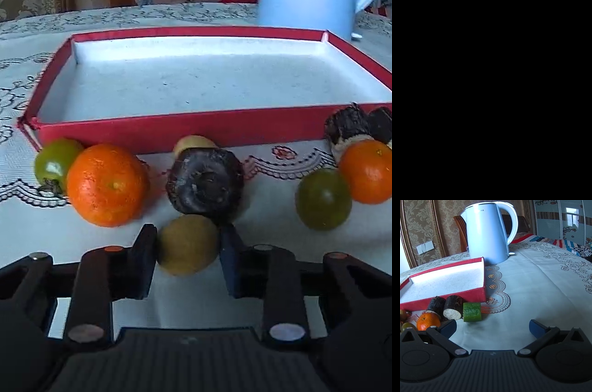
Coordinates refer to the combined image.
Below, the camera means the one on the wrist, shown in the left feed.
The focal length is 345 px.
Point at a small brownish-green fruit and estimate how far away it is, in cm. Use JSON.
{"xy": [188, 243], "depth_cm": 14.0}
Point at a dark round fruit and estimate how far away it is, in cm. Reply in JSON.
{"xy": [205, 182], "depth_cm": 17.9}
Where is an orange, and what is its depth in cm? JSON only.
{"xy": [107, 184], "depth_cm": 16.8}
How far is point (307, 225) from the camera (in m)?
0.18
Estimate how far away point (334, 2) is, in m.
0.41
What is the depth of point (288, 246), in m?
0.17
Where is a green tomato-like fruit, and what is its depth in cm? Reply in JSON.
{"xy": [55, 161], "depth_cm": 18.7}
